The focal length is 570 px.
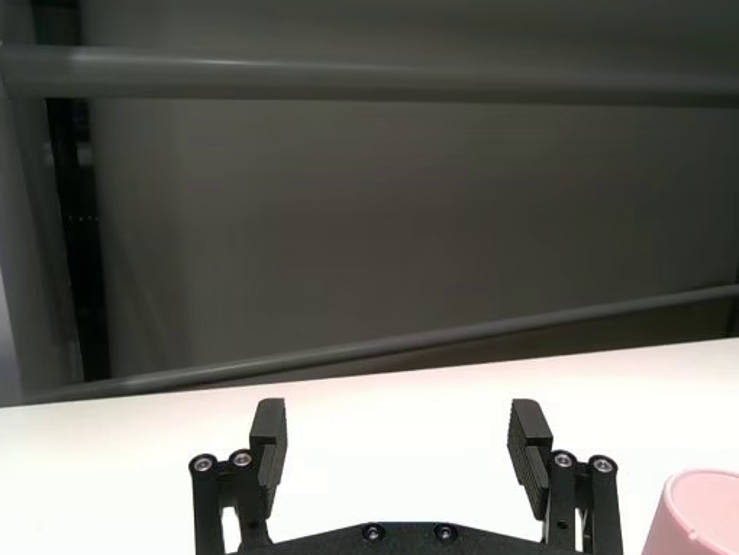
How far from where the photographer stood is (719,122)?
3.599ft

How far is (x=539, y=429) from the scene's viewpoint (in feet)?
0.505

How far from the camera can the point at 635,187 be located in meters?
1.074

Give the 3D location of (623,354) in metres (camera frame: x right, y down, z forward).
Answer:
(0.225, 0.068, 0.502)

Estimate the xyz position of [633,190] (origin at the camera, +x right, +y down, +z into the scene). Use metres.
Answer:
(0.504, -0.166, 1.074)

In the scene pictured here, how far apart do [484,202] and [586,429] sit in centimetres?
61.8

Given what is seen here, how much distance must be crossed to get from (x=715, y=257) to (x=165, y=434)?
1.223 m

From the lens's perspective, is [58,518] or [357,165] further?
[357,165]

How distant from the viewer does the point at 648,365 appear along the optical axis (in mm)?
482

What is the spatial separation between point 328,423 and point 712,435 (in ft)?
0.858

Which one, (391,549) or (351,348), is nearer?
(391,549)

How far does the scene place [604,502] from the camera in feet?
0.424

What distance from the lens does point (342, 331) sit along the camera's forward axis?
94.1 cm

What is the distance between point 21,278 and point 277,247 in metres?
0.409

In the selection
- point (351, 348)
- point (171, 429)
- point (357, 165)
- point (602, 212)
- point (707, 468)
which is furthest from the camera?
point (602, 212)

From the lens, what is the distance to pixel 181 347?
2.793 ft

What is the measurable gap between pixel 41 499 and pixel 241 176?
21.98 inches

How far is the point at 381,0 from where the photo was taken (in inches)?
31.46

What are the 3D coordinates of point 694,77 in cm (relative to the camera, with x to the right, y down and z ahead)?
(46.5, -28.6, 79.8)

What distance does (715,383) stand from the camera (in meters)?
0.459

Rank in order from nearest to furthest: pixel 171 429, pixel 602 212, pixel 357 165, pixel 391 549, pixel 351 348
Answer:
1. pixel 391 549
2. pixel 171 429
3. pixel 351 348
4. pixel 357 165
5. pixel 602 212

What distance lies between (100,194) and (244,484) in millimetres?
732

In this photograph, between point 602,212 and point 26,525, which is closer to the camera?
point 26,525
